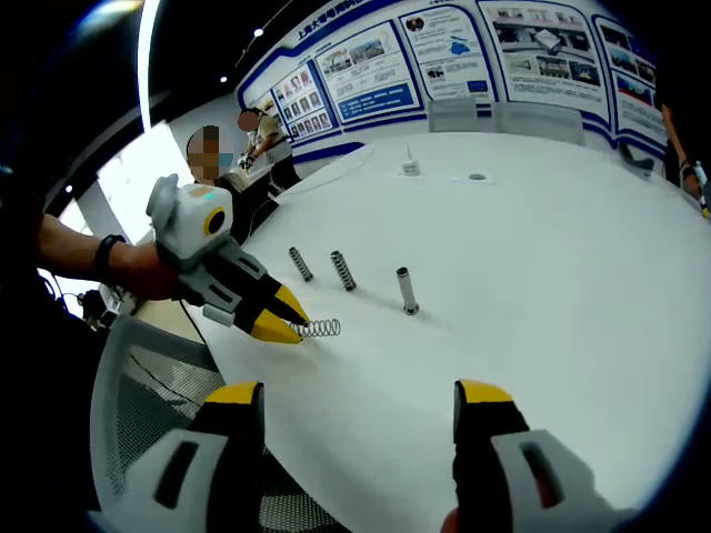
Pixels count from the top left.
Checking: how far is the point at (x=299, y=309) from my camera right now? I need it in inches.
9
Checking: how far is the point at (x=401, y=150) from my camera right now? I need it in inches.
31
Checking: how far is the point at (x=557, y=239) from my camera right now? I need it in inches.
10
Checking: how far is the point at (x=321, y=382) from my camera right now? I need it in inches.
9
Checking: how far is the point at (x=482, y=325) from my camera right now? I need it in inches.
8
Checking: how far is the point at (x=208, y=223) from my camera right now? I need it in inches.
6
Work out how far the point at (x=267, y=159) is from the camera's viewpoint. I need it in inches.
84
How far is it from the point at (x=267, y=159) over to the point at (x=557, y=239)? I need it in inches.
101
